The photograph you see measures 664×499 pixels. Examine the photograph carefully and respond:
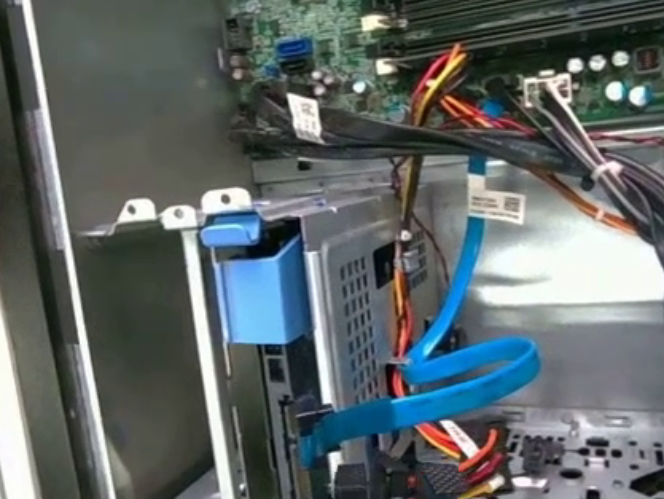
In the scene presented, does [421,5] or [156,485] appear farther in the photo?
[421,5]

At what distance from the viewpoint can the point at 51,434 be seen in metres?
0.21

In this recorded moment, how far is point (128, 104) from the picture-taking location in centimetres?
25.0

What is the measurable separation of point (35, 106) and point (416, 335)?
16.6 centimetres

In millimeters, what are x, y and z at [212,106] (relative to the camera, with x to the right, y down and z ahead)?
(-59, -71, 315)

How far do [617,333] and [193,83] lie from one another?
0.769ft

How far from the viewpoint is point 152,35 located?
0.892ft

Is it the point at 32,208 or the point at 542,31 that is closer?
the point at 32,208

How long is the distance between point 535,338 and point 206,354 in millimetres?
181

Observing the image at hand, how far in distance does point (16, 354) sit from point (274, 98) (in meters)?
0.14

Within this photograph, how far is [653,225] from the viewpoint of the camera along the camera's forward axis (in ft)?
0.68

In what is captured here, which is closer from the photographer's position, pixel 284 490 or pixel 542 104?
pixel 284 490

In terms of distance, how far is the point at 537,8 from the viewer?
26.9cm

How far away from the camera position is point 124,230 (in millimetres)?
215

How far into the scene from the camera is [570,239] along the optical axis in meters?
0.30

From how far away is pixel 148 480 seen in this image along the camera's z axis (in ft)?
0.80

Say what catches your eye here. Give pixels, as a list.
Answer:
- blue flat cable [468,400]
- disk wire [454,450]

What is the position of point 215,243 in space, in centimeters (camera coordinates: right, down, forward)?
(-3.4, -0.2, 18.8)
